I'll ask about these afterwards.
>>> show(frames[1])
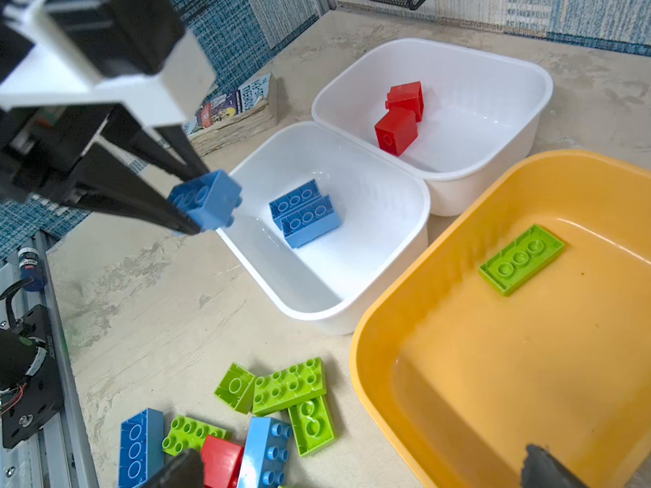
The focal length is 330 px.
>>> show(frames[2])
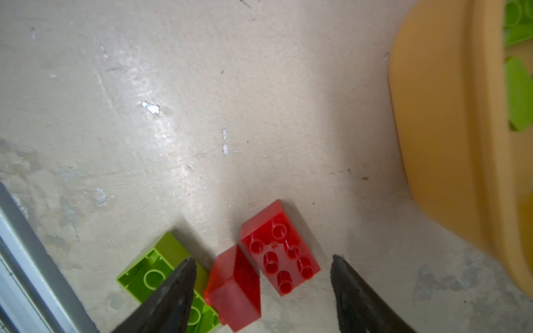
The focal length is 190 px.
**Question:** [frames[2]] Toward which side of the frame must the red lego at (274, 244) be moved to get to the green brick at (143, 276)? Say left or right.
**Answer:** left

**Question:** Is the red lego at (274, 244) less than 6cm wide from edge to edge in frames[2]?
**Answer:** yes

